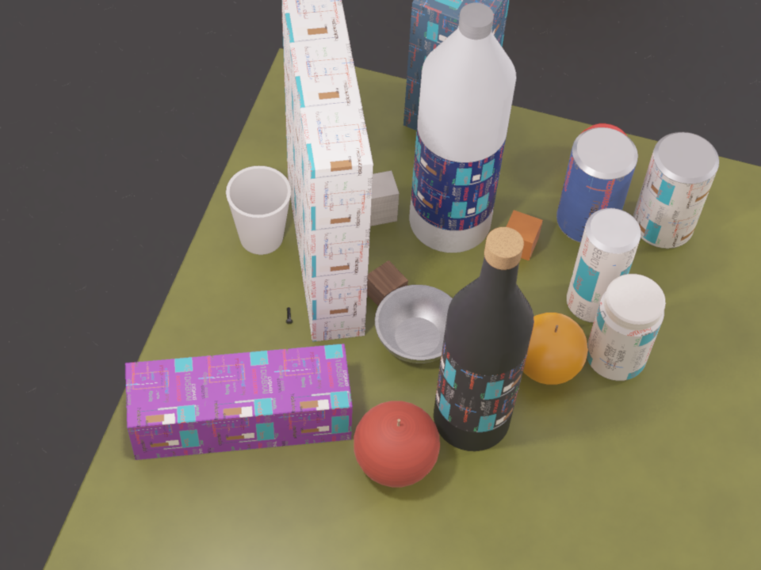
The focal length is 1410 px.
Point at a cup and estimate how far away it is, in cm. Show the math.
Position in the image: (259, 199)
Edges: (251, 167), (275, 248)
Size in pixels = sqrt((275 - 251)**2 + (248 - 167)**2) = 84 px
True size ~ 8.9 cm
Distance from the camera = focal length * true size / size in pixels = 1410 * 8.9 / 84 = 149.4 cm
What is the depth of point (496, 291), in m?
1.16
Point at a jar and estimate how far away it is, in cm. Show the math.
Position in the image: (625, 327)
Edges: (596, 315), (655, 338)
Size in pixels = sqrt((655 - 596)**2 + (338 - 315)**2) = 63 px
True size ~ 6.0 cm
Distance from the camera = focal length * true size / size in pixels = 1410 * 6.0 / 63 = 134.3 cm
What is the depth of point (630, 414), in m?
1.39
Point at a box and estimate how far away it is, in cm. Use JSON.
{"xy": [327, 166], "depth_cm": 118.6}
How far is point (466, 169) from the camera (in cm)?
136.7
